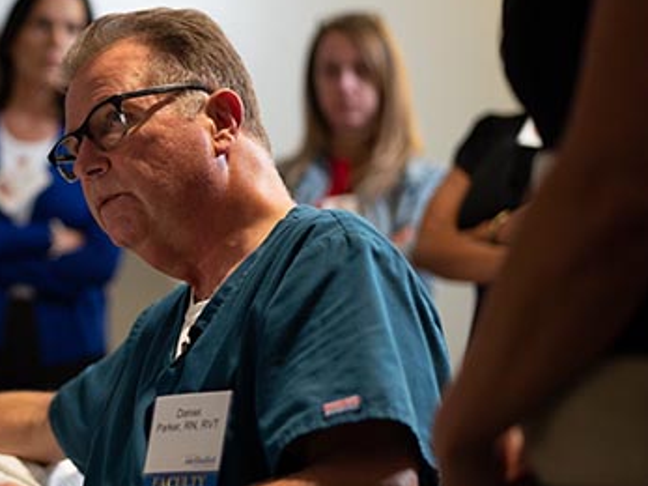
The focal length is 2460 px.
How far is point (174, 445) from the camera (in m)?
2.345
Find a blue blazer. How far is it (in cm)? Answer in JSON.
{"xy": [10, 247], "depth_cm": 412.7}
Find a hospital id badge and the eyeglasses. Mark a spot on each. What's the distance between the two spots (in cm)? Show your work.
Hospital id badge: pixel (185, 445), depth ≈ 233.6 cm
Eyeglasses: pixel (105, 128), depth ≈ 252.6 cm
Offset in the image plane ≈ 32.1 cm
Depth offset = 252.6 − 233.6 = 19.0 cm
Distance = √(offset in the image plane² + depth offset²) = √(32.1² + 19.0²) = 37.3 cm
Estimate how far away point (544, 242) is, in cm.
174.5
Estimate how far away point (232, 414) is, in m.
2.333
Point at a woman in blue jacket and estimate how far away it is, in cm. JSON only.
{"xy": [15, 217], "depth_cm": 419.5}
